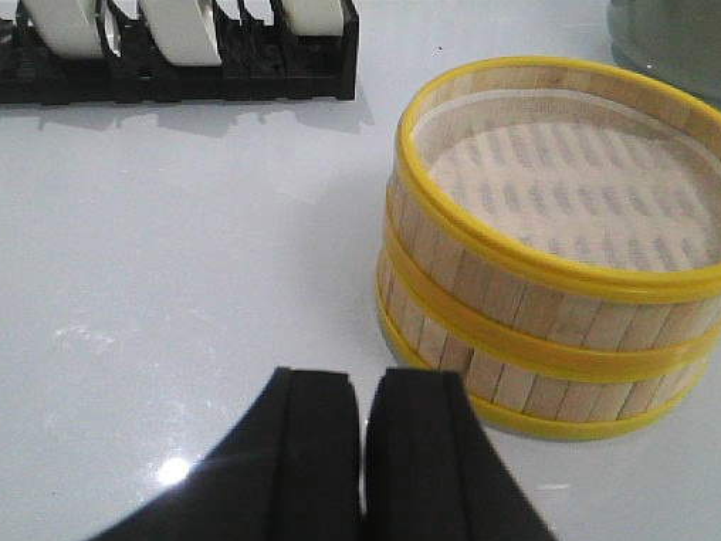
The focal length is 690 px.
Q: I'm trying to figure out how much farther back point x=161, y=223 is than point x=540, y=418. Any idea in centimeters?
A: 11.9
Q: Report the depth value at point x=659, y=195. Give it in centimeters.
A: 43.4
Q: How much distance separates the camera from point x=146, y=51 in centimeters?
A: 64.2
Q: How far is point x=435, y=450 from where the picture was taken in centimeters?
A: 9.1
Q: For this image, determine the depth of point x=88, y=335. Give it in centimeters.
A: 43.4
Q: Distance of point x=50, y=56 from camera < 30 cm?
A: no
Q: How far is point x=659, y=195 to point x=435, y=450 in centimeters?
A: 39.2
